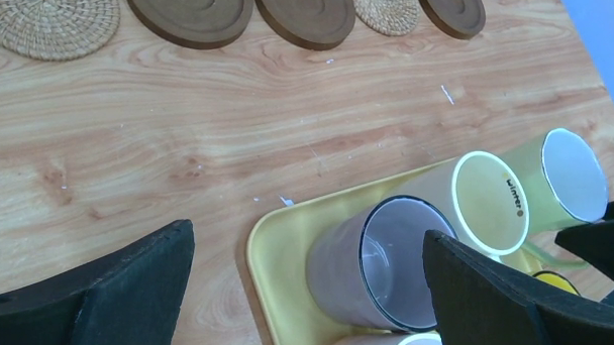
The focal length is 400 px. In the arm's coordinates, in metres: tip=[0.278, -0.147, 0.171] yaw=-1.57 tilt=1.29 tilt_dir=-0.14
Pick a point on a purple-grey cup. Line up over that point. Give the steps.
Purple-grey cup: pixel (383, 261)
Where the gripper would land: (216, 283)
Error right in the image ≈ 0.131 m
Error up in the image ≈ 0.025 m
Image right, in the arm's axes = (cos(yaw), sin(yaw)) = (cos(-1.57), sin(-1.57)) = (0.001, -1.000)
Image up, in the arm's axes = (-sin(yaw), cos(yaw)) = (1.000, 0.001)
Move = error right · image right + error up · image up = 0.131 · (0.001, -1.000) + 0.025 · (1.000, 0.001) = (0.025, -0.131) m
New position = tip + move = (0.278, -0.147) + (0.025, -0.131) = (0.303, -0.278) m
Length of the move = √(0.025² + (-0.131)²) = 0.133 m
Lined up before moving (within 0.02 m)? 0.133 ≥ 0.02, so no
